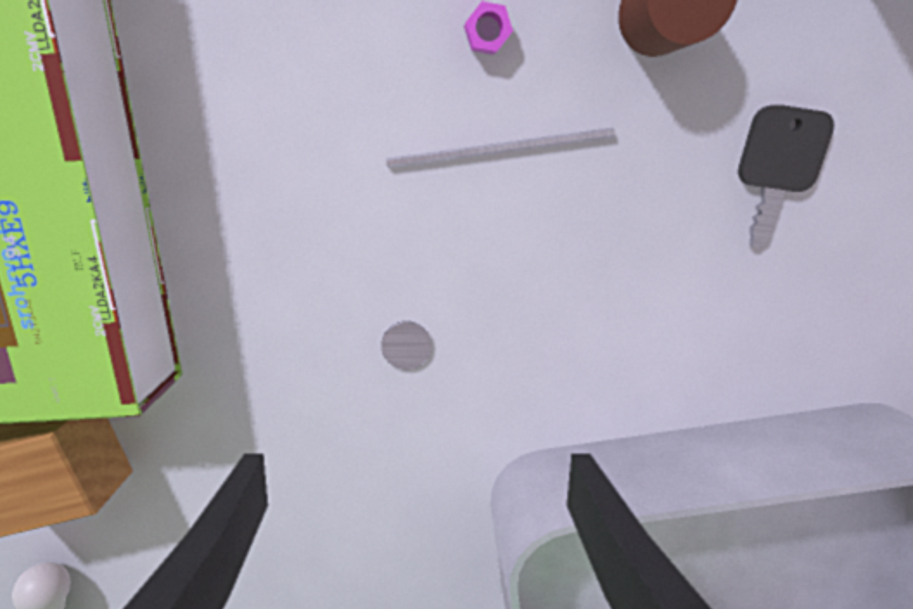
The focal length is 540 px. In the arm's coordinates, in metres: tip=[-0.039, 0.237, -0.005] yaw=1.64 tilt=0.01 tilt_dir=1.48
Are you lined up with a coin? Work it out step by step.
Coin: pixel (407, 345)
Where the gripper would land: (414, 338)
Error right in the picture ≈ -0.003 m
Error up in the picture ≈ -0.002 m
Picture right, in the arm's axes = (cos(yaw), sin(yaw)) = (cos(1.64), sin(1.64)) = (-0.069, 0.998)
Picture up, in the arm's axes = (-sin(yaw), cos(yaw)) = (-0.998, -0.069)
Move = error right * picture right + error up * picture up = -0.003 * (-0.069, 0.998) + (-0.002) * (-0.998, -0.069) = (0.002, -0.003) m
Target = tip + move = (-0.039, 0.237) + (0.002, -0.003) = (-0.037, 0.234) m
Length of the move = sqrt(0.002^2 + (-0.003)^2) = 0.004 m
Lined up (within 0.02 m)? 0.004 < 0.02, so yes
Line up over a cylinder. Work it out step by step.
Cylinder: pixel (671, 23)
Where the gripper would land: (414, 338)
Error right in the picture ≈ 0.071 m
Error up in the picture ≈ 0.100 m
Picture right, in the arm's axes = (cos(yaw), sin(yaw)) = (cos(1.64), sin(1.64)) = (-0.069, 0.998)
Picture up, in the arm's axes = (-sin(yaw), cos(yaw)) = (-0.998, -0.069)
Move = error right * picture right + error up * picture up = 0.071 * (-0.069, 0.998) + 0.100 * (-0.998, -0.069) = (-0.105, 0.064) m
Target = tip + move = (-0.039, 0.237) + (-0.105, 0.064) = (-0.144, 0.301) m
Length of the move = sqrt((-0.105)^2 + 0.064^2) = 0.123 m
Lined up before moving (within 0.02 m)? 0.123 >= 0.02, so no
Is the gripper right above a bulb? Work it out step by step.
Bulb: pixel (42, 592)
Where the gripper would land: (414, 338)
Error right in the picture ≈ -0.146 m
Error up in the picture ≈ -0.099 m
Picture right, in the arm's axes = (cos(yaw), sin(yaw)) = (cos(1.64), sin(1.64)) = (-0.069, 0.998)
Picture up, in the arm's axes = (-sin(yaw), cos(yaw)) = (-0.998, -0.069)
Move = error right * picture right + error up * picture up = -0.146 * (-0.069, 0.998) + (-0.099) * (-0.998, -0.069) = (0.109, -0.139) m
Target = tip + move = (-0.039, 0.237) + (0.109, -0.139) = (0.070, 0.098) m
Length of the move = sqrt(0.109^2 + (-0.139)^2) = 0.177 m
Lined up (within 0.02 m)? 0.177 >= 0.02, so no
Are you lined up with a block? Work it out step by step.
Block: pixel (28, 476)
Where the gripper would land: (414, 338)
Error right in the picture ≈ -0.131 m
Error up in the picture ≈ -0.039 m
Picture right, in the arm's axes = (cos(yaw), sin(yaw)) = (cos(1.64), sin(1.64)) = (-0.069, 0.998)
Picture up, in the arm's axes = (-sin(yaw), cos(yaw)) = (-0.998, -0.069)
Move = error right * picture right + error up * picture up = -0.131 * (-0.069, 0.998) + (-0.039) * (-0.998, -0.069) = (0.048, -0.128) m
Target = tip + move = (-0.039, 0.237) + (0.048, -0.128) = (0.009, 0.109) m
Length of the move = sqrt(0.048^2 + (-0.128)^2) = 0.137 m
Lined up (within 0.02 m)? 0.137 >= 0.02, so no
